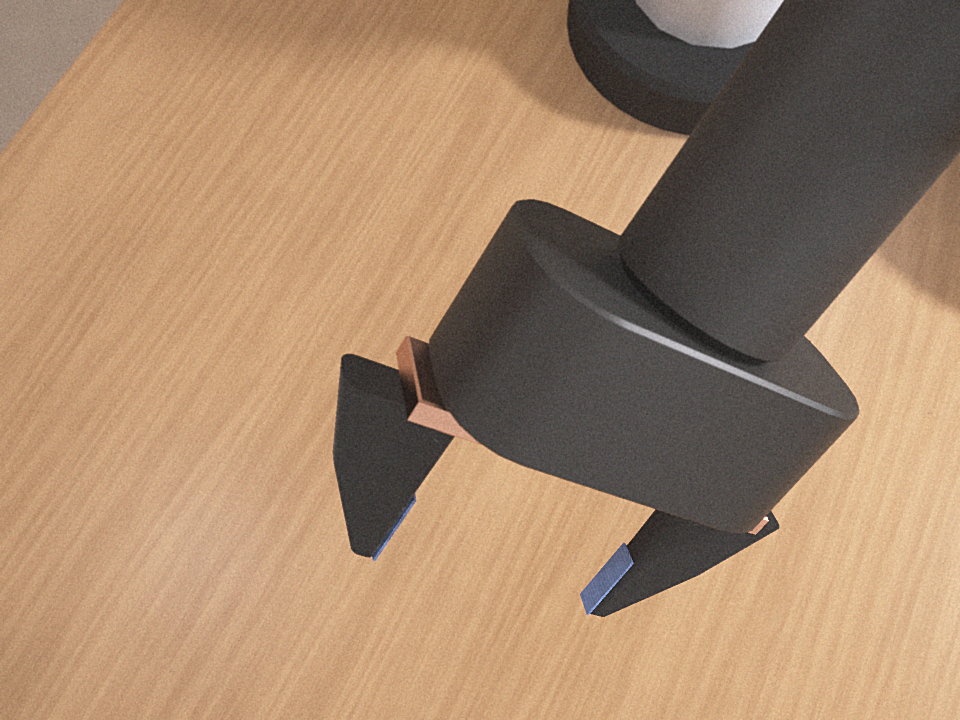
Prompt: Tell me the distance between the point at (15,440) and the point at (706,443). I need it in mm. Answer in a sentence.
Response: A string stretched from the point at (15,440) to the point at (706,443) would measure 341 mm.

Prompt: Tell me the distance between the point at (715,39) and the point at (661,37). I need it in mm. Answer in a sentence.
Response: A string stretched from the point at (715,39) to the point at (661,37) would measure 26 mm.

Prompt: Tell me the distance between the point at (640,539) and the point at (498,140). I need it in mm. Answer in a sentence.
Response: A string stretched from the point at (640,539) to the point at (498,140) would measure 282 mm.

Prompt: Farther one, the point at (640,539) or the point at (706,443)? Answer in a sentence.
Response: For the point at (640,539) versus the point at (706,443), the deeper object is the point at (640,539).

